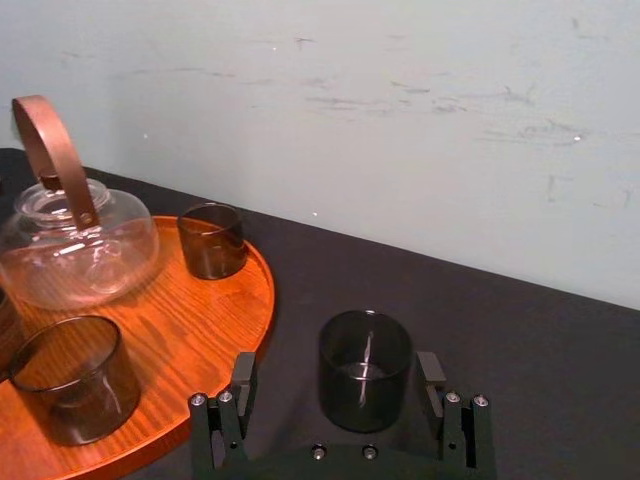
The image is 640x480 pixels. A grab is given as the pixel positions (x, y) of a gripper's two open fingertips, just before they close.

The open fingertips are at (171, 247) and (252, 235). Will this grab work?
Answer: Yes

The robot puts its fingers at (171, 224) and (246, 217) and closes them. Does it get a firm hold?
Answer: No

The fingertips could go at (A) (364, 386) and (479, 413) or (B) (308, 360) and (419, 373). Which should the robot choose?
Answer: B

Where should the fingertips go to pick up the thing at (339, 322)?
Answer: [[303, 361], [425, 377]]

